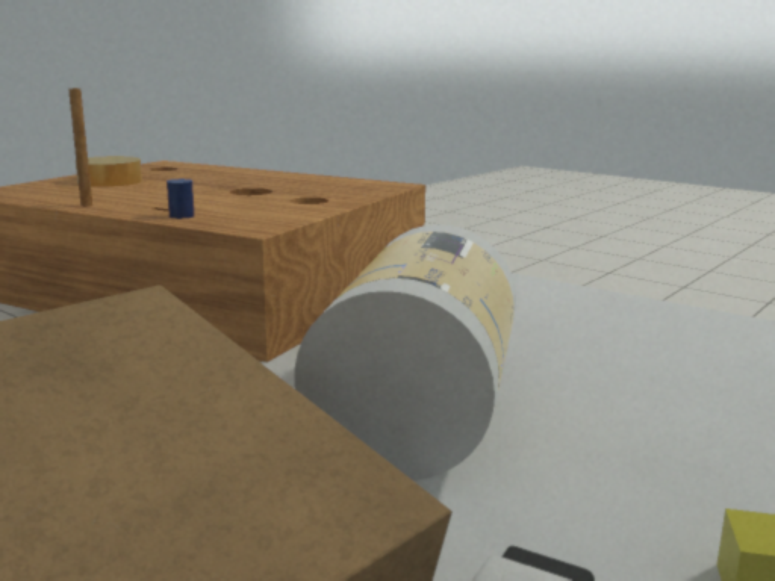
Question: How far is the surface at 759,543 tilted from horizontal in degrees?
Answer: 0°

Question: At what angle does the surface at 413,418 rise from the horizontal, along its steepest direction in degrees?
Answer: 90°

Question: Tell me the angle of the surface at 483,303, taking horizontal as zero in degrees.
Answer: 50°

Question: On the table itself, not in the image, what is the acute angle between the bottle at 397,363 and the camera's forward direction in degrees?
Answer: 12°

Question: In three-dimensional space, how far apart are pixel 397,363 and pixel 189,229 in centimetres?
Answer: 15.8 cm

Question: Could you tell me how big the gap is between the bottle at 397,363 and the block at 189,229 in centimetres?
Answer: 4.0 cm

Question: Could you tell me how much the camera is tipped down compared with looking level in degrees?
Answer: 17°

